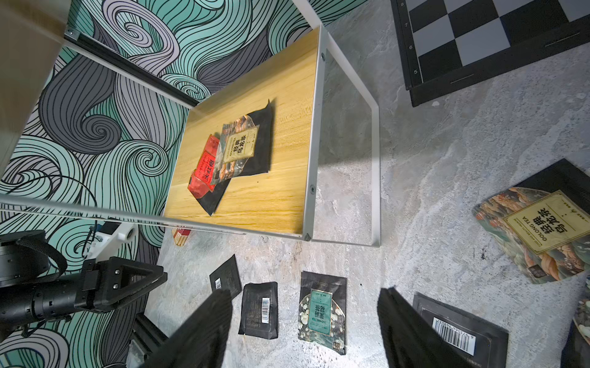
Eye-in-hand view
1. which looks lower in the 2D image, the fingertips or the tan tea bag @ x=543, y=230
The fingertips
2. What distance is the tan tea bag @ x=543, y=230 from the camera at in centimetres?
About 18.9 cm
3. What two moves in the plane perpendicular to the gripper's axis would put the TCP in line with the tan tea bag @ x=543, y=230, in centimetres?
Right 22.1 cm; down 3.4 cm
